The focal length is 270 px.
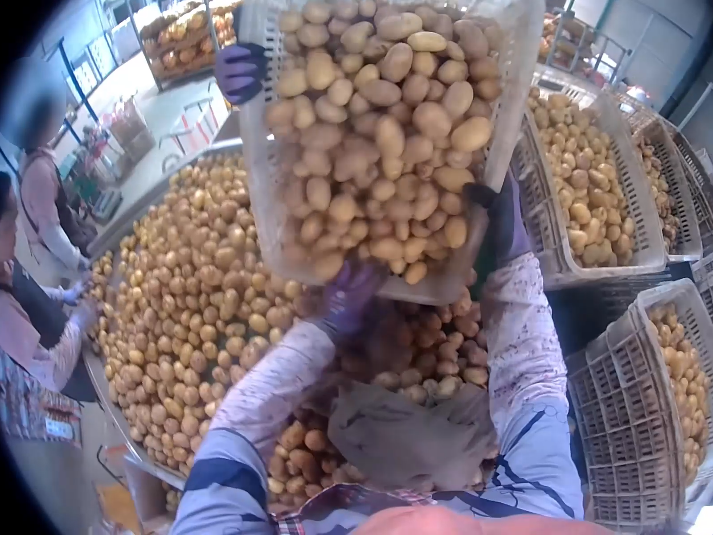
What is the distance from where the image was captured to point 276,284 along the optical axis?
1.874 ft

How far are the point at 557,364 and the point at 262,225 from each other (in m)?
0.488

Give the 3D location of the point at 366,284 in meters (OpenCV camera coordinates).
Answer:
(0.018, 0.029, 0.465)

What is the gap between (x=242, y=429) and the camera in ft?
0.846

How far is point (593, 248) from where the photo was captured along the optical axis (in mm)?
388

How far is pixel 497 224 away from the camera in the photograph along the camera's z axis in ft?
1.083

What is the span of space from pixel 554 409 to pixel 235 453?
0.357m

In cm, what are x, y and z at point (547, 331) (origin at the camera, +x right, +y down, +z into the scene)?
(24.6, 8.4, 28.5)

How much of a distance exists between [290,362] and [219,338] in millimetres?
328

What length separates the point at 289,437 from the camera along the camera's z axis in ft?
1.430

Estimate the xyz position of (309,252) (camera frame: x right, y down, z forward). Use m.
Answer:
(-0.091, -0.029, 0.526)

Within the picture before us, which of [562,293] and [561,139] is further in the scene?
[562,293]

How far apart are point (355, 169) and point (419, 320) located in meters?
0.327

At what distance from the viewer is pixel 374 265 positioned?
475 millimetres

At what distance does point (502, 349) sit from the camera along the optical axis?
324 millimetres

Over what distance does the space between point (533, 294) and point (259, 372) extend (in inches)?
14.84

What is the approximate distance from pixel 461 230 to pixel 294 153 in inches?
11.27

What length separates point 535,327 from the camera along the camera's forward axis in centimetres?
29.0

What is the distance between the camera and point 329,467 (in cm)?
42.0
